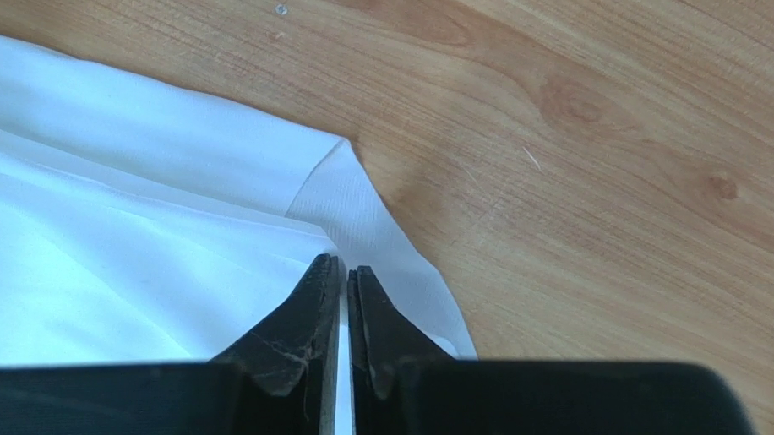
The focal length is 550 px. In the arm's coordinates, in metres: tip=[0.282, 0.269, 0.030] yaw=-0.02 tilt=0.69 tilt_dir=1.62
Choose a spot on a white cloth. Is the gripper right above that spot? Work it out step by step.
White cloth: pixel (134, 206)
Where the gripper would land: (348, 261)
Offset right in the picture ≈ -0.063 m
Offset up in the picture ≈ 0.018 m
Picture right, in the arm's axes = (cos(yaw), sin(yaw)) = (cos(-0.02), sin(-0.02)) = (1.000, -0.020)
Picture up, in the arm's axes = (-sin(yaw), cos(yaw)) = (0.020, 1.000)
Move = offset right · picture right + offset up · picture up = -0.063 · (1.000, -0.020) + 0.018 · (0.020, 1.000) = (-0.063, 0.019) m
New position = tip + move = (0.282, 0.269) + (-0.063, 0.019) = (0.219, 0.288) m
Length of the move = √((-0.063)² + 0.019²) = 0.066 m
Lined up (within 0.02 m)? 0.066 ≥ 0.02, so no
